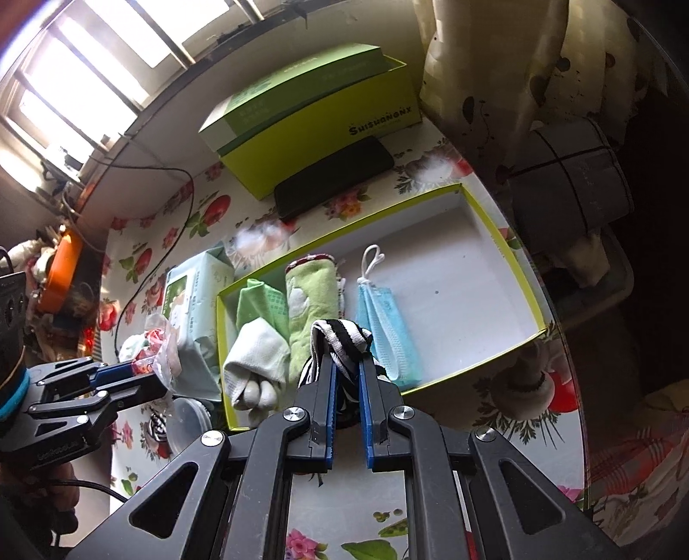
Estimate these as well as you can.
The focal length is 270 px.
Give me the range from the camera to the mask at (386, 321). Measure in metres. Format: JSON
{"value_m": 0.195}
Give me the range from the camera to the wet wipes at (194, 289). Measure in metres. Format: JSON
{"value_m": 0.256}
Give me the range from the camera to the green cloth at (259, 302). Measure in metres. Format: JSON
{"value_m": 0.238}
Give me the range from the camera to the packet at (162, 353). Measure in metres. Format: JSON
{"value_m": 0.141}
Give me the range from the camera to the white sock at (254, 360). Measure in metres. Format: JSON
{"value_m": 0.201}
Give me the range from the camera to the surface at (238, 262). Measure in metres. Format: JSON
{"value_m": 0.333}
